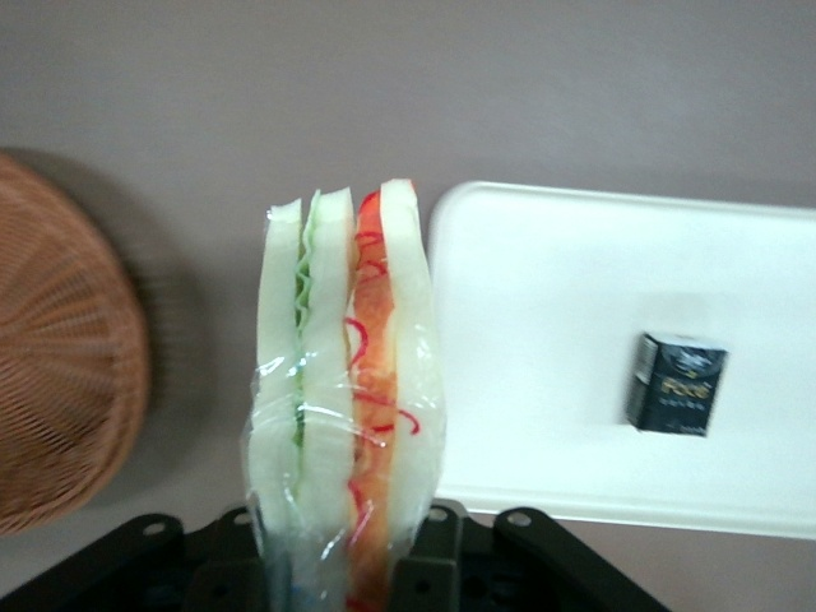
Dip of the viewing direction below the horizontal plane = 77 deg
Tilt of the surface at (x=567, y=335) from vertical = 90 deg
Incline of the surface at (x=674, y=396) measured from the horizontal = 2 deg
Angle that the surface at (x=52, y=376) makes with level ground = 1 deg
